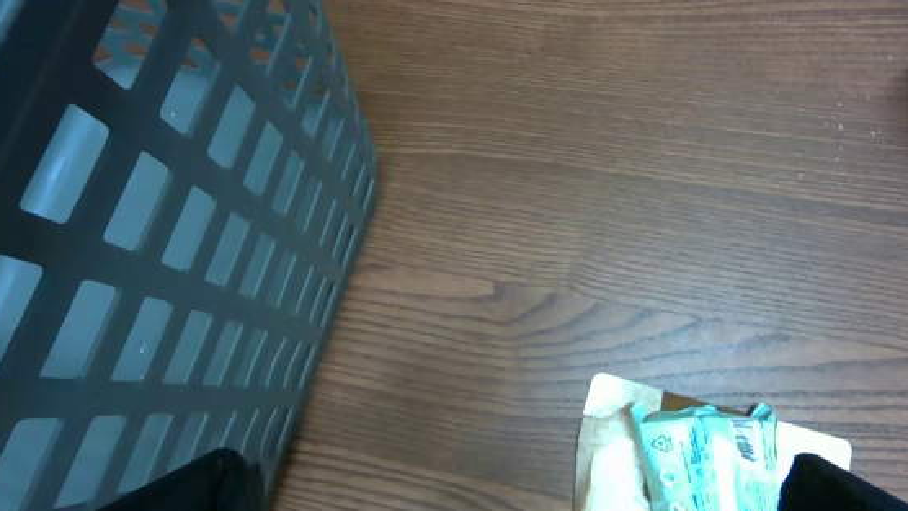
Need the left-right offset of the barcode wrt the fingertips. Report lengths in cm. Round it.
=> The side offset from the fingertips to the barcode works out to 13 cm to the right.
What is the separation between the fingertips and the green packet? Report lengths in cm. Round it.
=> The straight-line distance between the gripper tips and the green packet is 22 cm.
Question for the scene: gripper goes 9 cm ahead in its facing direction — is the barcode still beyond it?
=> Yes.
